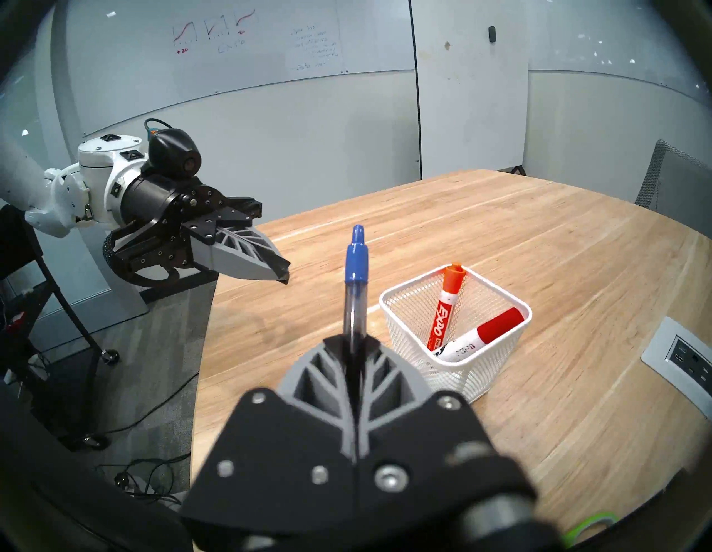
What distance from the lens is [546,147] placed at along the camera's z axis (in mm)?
2277

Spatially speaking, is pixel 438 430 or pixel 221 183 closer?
pixel 438 430

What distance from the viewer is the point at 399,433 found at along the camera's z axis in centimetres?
6.2

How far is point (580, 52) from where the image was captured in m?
1.599

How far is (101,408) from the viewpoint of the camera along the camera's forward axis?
107.8cm

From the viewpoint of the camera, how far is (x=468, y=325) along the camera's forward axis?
0.879 feet

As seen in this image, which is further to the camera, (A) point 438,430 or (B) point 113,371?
(B) point 113,371

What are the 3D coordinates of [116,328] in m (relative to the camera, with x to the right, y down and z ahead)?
(-1.630, 0.417, 1.627)

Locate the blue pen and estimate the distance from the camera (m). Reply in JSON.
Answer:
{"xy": [356, 277], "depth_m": 0.116}

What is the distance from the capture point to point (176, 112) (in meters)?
1.439

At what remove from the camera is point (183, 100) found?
4.670 feet

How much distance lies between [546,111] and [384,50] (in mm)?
1583

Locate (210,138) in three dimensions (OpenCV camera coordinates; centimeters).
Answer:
(-89.8, -82.0, 159.7)

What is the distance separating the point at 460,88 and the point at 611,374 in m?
2.271

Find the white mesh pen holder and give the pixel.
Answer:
(475, 370)

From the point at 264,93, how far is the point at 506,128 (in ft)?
6.658

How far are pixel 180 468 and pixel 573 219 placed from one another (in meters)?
1.462

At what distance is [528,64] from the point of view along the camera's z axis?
2071mm

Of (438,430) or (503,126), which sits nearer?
(438,430)
